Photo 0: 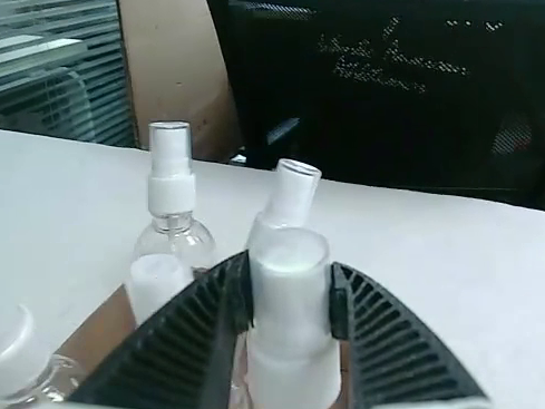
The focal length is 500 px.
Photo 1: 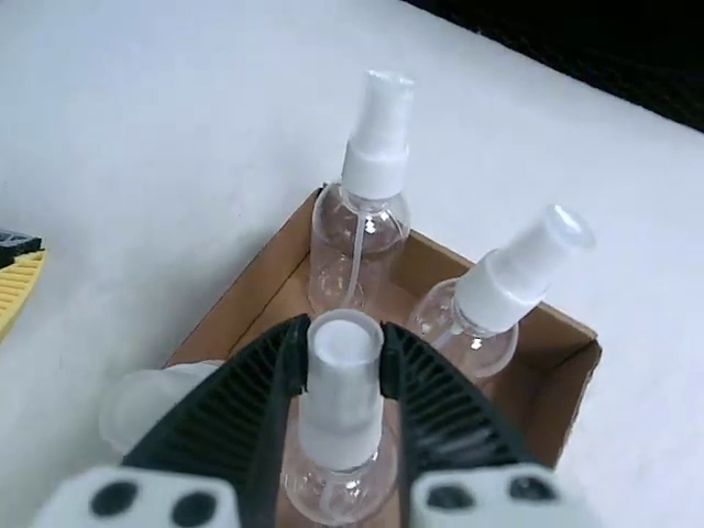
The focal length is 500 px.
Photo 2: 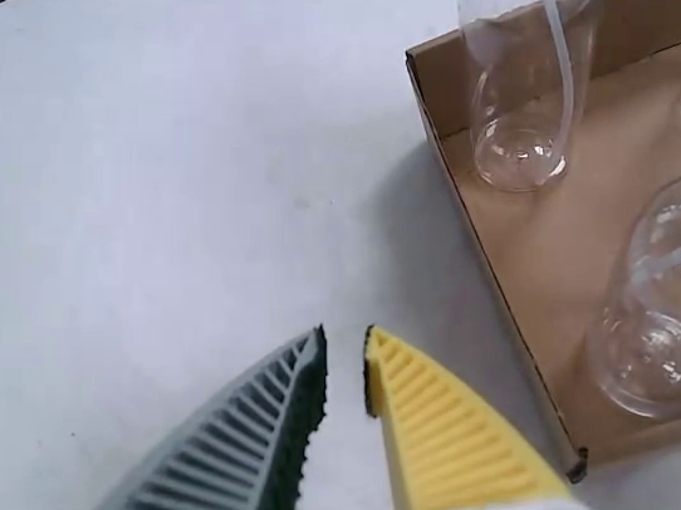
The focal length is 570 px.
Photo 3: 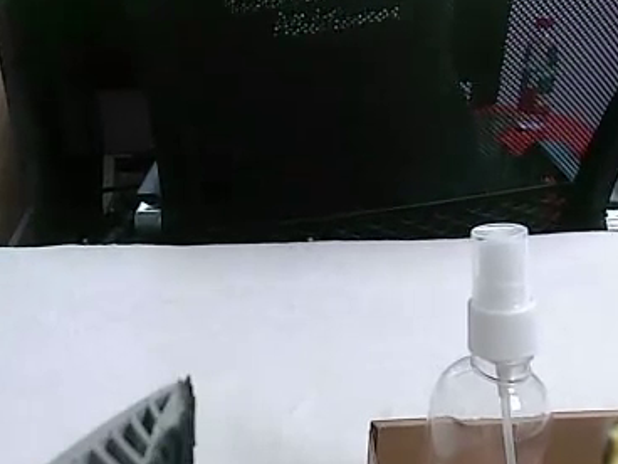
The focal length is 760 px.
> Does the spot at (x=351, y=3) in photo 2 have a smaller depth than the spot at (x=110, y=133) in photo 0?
yes
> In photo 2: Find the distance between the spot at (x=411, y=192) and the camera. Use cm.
roughly 23.6 centimeters
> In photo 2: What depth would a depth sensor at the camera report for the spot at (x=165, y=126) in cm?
roughly 27.1 centimeters
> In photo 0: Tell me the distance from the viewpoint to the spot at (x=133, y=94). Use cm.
roughly 107.3 centimeters
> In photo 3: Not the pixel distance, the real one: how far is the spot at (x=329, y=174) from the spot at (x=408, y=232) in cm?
roughly 11.5 centimeters
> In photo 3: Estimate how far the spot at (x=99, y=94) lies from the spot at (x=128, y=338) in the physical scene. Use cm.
roughly 137.5 centimeters
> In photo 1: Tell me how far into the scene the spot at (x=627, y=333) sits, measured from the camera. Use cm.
roughly 29.1 centimeters
